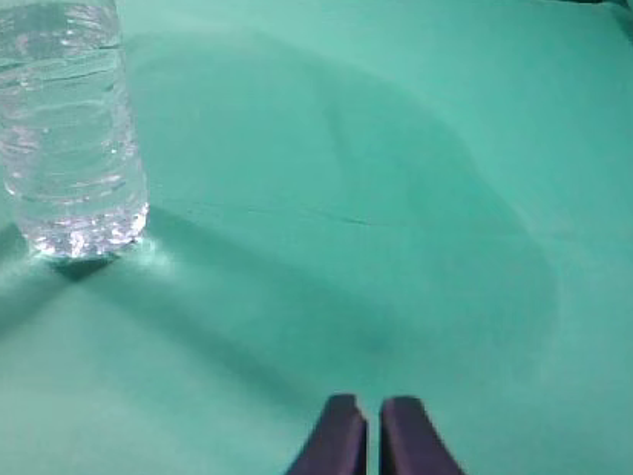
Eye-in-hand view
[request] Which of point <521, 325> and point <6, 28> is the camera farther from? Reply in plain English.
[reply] Of point <521, 325> and point <6, 28>, the more remote from the camera is point <521, 325>.
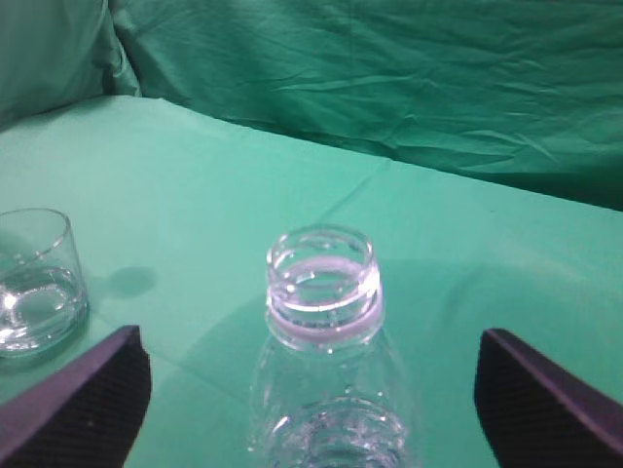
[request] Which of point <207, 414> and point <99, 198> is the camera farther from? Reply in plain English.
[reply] Of point <207, 414> and point <99, 198>, the more remote from the camera is point <99, 198>.
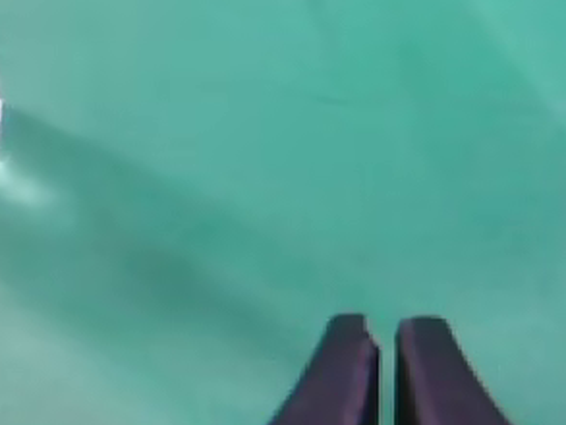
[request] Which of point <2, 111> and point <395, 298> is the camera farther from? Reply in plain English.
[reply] Of point <2, 111> and point <395, 298>, the more remote from the camera is point <2, 111>.
